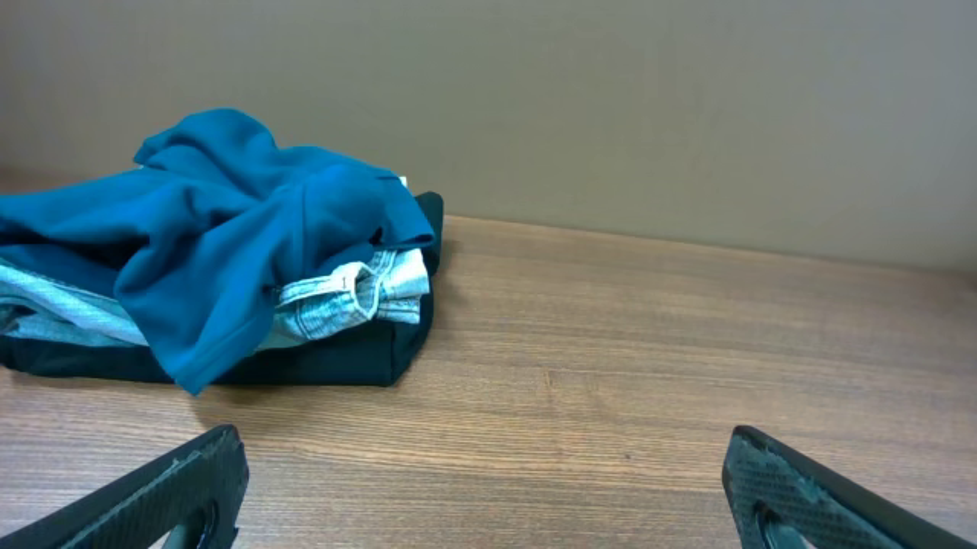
Query: To grab the fabric seen at (x=364, y=357), do I steer left or right?
Result: left
Query: How far does the arm still need to advance before the fingertips are even with the fabric seen at (x=364, y=357)? [cm] No need to be exact.
Result: 21
Query: Which way must you shift to be aligned with the blue garment seen at (x=180, y=235): left or right?
Result: left
Query: Tell me the along-axis distance from the gripper's tips to the blue garment seen at (x=180, y=235). [cm] No need to be exact.
Result: 20
